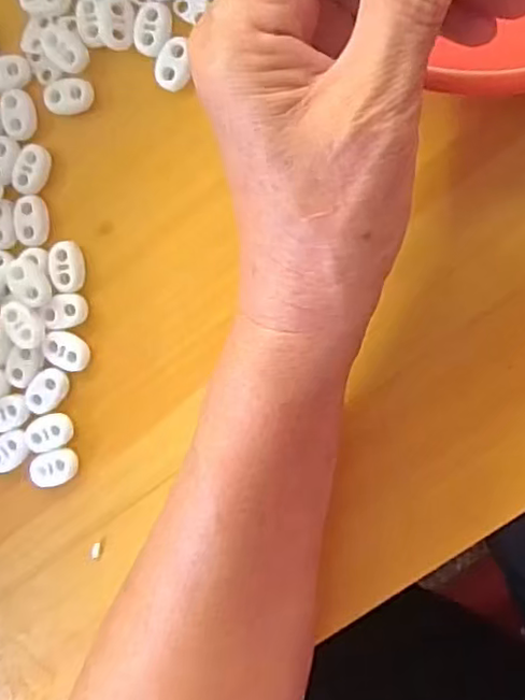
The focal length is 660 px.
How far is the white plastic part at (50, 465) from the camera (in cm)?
29.6
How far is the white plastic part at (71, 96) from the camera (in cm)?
28.9
